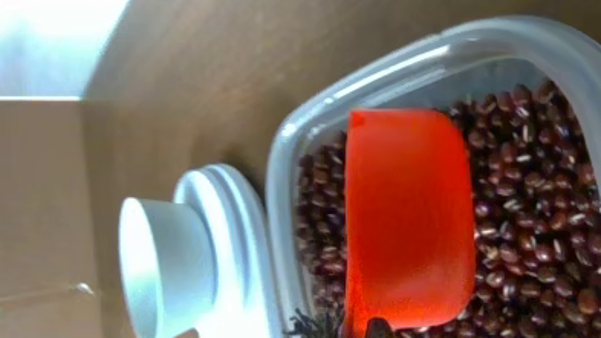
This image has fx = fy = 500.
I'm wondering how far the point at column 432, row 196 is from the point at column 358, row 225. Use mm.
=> 19
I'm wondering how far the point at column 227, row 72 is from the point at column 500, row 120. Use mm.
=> 331
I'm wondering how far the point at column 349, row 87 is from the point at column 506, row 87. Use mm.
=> 55
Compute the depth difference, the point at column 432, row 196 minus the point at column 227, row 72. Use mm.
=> -341
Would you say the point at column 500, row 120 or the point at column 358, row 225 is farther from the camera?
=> point at column 500, row 120
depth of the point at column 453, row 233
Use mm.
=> 114
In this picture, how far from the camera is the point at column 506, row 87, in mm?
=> 161
